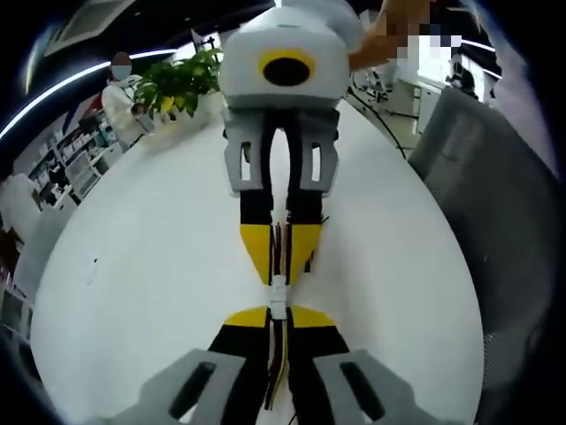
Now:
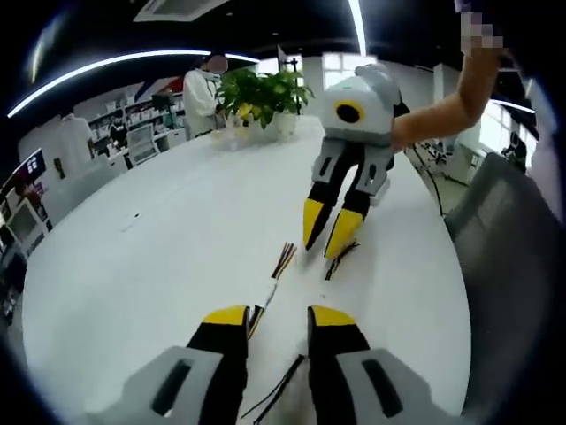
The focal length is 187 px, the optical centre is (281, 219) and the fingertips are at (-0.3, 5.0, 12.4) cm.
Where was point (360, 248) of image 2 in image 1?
[330, 221]
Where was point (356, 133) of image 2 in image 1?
[300, 99]
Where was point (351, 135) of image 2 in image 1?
[290, 100]
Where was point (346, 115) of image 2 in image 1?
[283, 75]
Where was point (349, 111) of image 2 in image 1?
[291, 66]
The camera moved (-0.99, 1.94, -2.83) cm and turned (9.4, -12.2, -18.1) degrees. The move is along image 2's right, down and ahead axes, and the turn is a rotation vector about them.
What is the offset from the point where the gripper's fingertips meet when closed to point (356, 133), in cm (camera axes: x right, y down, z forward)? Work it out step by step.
Match in image 1: (300, 99)
Lens distortion: too large to triangulate
Estimated depth ≈ 16.7 cm
Right of the camera ≈ 7.8 cm
Down from the camera ≈ -8.9 cm
From the fingertips = (right, down, depth) − fingertips = (7.8, -8.9, 16.7) − (-0.3, 5.0, 12.4) = (8.1, -13.9, 4.3) cm
Between the fingers? no
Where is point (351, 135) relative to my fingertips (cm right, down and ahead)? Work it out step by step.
Match in image 1: (290, 100)
Lens distortion: too large to triangulate
Estimated depth ≈ 17.6 cm
Right of the camera ≈ 7.5 cm
Down from the camera ≈ -9.0 cm
From the fingertips = (right, down, depth) − fingertips = (7.5, -9.0, 17.6) − (-0.3, 5.0, 12.4) = (7.8, -14.0, 5.2) cm
Between the fingers? no
